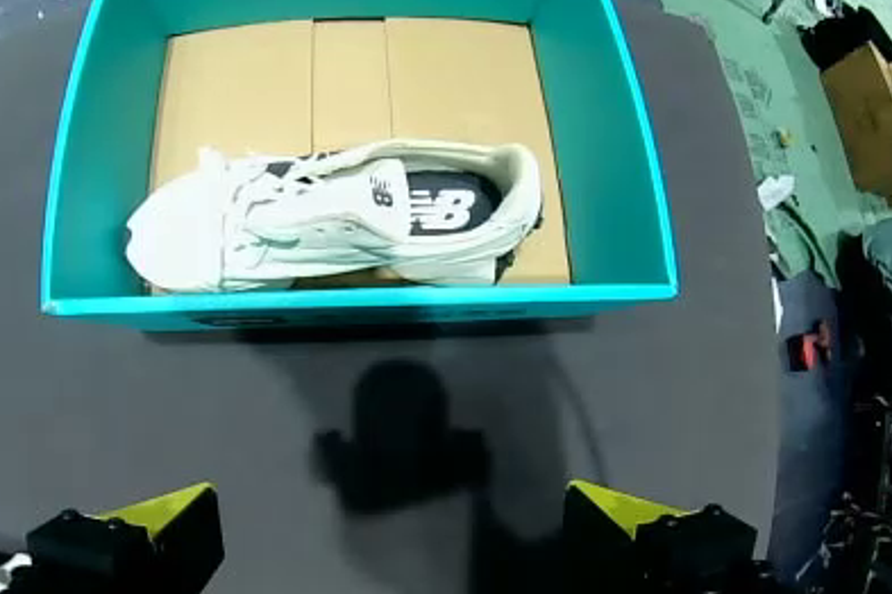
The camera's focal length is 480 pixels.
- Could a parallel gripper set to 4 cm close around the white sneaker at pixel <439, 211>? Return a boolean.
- false
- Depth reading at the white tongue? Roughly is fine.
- 29 cm
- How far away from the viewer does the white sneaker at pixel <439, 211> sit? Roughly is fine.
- 33 cm
